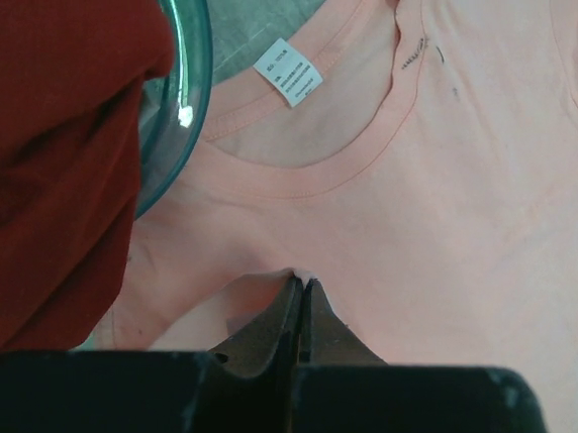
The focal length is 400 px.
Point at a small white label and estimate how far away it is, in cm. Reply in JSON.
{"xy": [286, 69], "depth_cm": 23.2}
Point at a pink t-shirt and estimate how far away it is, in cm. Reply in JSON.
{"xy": [446, 182], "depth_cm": 30.3}
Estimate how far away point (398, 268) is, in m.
0.305
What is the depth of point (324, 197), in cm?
26.5
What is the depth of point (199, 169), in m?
0.228
